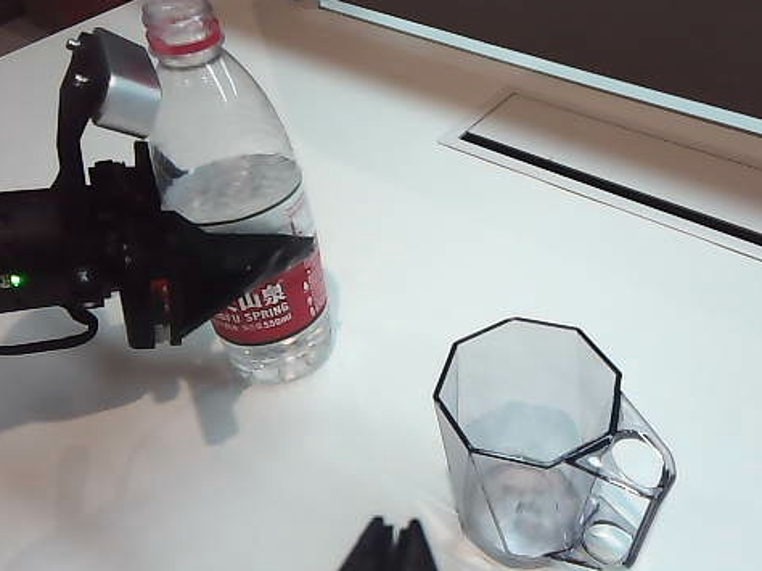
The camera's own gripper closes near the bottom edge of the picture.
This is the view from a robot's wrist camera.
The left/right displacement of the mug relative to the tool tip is 1.8 inches to the right.
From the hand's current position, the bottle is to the left.
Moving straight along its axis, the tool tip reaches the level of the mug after 5.7 inches.
